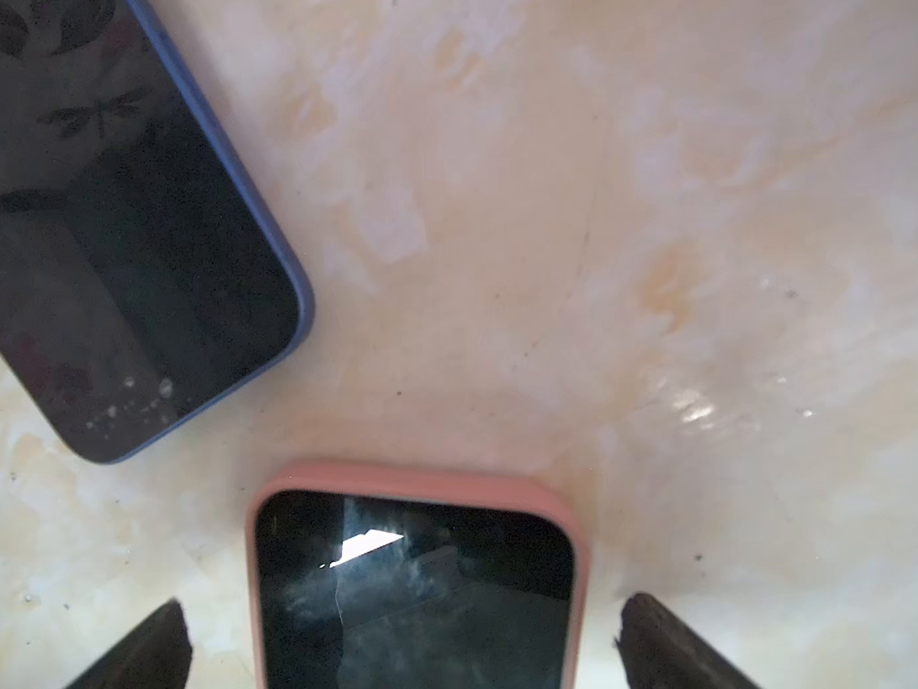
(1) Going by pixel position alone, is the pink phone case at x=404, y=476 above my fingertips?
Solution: yes
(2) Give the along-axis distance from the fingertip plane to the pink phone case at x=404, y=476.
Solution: approx. 1.7 centimetres
